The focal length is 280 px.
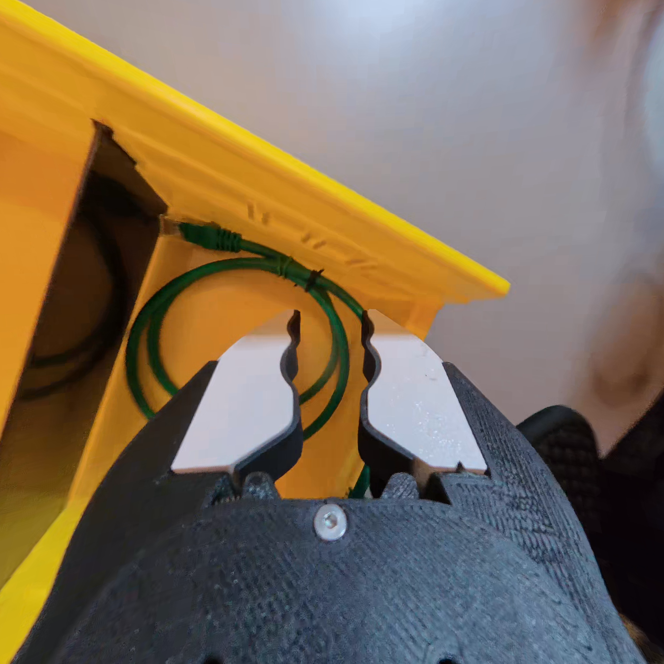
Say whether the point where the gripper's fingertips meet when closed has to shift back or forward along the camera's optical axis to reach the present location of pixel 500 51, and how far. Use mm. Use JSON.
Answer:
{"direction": "forward", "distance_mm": 37}

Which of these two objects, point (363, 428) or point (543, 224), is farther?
point (543, 224)

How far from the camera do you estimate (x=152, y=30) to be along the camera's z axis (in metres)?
0.138

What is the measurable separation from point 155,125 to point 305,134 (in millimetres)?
115

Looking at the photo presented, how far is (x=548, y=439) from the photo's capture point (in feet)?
0.802

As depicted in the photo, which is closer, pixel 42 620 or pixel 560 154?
pixel 42 620

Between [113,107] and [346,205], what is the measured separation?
0.211 ft

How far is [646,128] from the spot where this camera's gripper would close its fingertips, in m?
0.305

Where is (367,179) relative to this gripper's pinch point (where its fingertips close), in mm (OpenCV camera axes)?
(23, -88, 34)

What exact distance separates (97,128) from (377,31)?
170 mm

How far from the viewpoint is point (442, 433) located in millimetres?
70

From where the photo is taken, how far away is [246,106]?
15.4 cm

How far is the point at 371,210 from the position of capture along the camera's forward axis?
80 millimetres

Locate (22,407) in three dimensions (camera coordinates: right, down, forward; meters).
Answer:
(-0.107, 0.026, 0.096)

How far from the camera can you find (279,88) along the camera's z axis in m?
0.156

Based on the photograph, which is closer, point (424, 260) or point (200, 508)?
point (200, 508)

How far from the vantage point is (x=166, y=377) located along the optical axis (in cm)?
16.6

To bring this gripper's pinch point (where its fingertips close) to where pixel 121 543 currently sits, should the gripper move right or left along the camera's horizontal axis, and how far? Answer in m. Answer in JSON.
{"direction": "left", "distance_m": 0.037}

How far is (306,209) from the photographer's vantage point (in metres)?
0.089

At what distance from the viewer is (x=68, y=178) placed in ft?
0.454

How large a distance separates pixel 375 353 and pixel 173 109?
0.085 m

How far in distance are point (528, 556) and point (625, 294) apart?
0.322 metres

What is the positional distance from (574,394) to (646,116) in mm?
235

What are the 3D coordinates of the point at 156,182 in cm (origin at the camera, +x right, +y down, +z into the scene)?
(-7.1, -6.1, 11.3)

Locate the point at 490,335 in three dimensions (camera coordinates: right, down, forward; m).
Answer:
(0.130, 0.003, 0.228)

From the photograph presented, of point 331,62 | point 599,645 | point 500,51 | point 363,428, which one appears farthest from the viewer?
point 500,51

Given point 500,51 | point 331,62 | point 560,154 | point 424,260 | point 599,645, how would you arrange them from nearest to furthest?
point 599,645
point 424,260
point 331,62
point 500,51
point 560,154
